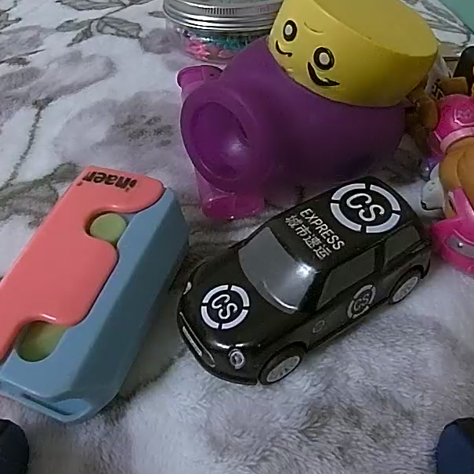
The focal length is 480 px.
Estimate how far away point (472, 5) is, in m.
0.229
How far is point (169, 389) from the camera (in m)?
0.115
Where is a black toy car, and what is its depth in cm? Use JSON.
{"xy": [312, 269], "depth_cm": 10.5}
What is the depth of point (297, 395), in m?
0.114
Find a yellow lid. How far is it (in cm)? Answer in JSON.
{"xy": [352, 42], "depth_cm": 10.3}
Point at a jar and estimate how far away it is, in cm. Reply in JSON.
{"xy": [222, 7], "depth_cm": 17.9}
